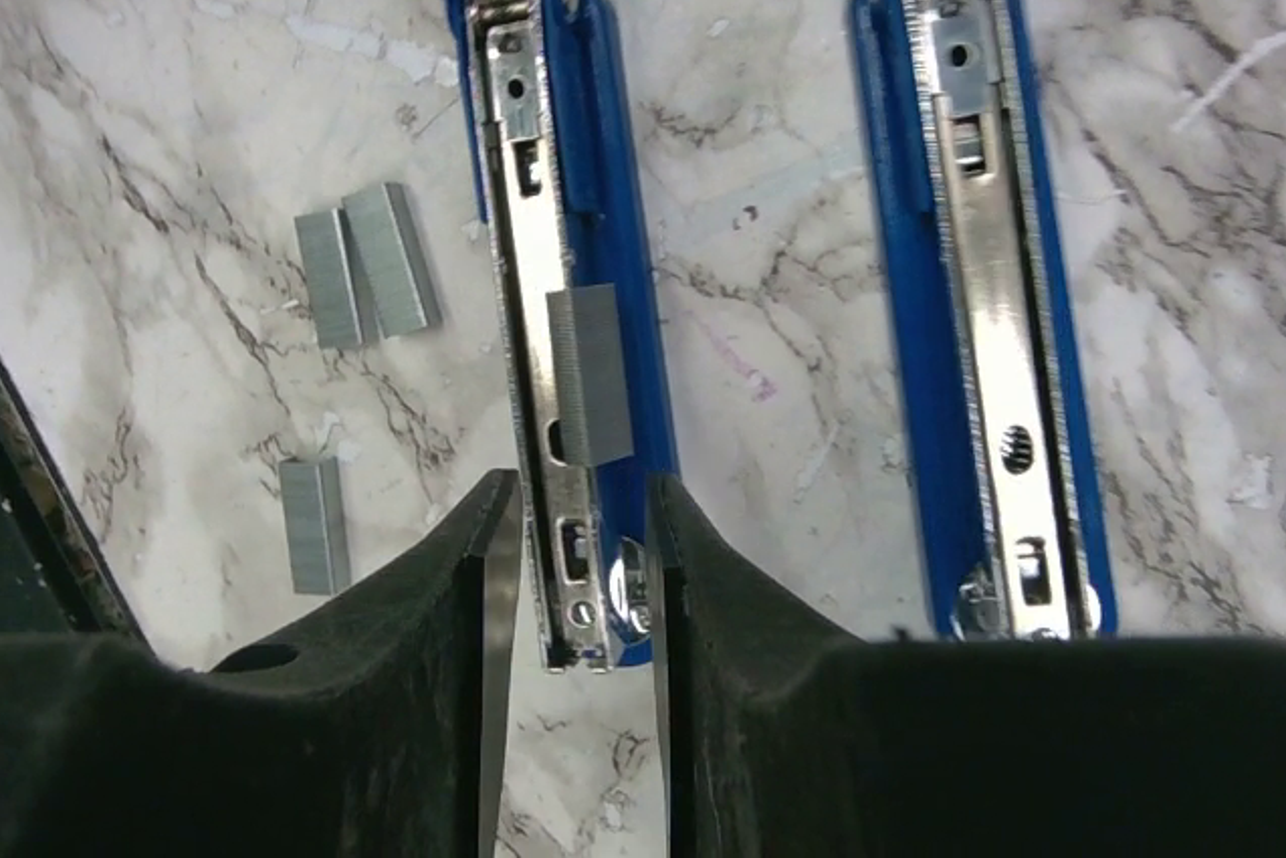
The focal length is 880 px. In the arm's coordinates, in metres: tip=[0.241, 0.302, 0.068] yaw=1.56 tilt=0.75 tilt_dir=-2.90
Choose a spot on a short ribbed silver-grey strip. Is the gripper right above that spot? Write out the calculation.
Short ribbed silver-grey strip: at (580, 307)
Spot straight below the gripper: (625, 451)
Error right in the picture ~ -0.007 m
Error up in the picture ~ 0.029 m
Picture right, in the arm's axes = (cos(yaw), sin(yaw)) = (cos(1.56), sin(1.56)) = (0.011, 1.000)
Picture up, in the arm's axes = (-sin(yaw), cos(yaw)) = (-1.000, 0.011)
Move = error right * picture right + error up * picture up = -0.007 * (0.011, 1.000) + 0.029 * (-1.000, 0.011) = (-0.029, -0.007) m
New position = tip + move = (0.241, 0.302) + (-0.029, -0.007) = (0.212, 0.295) m
Distance to move = sqrt((-0.029)**2 + (-0.007)**2) = 0.030 m
Lined up (within 0.02 m)? 0.030 >= 0.02, so no
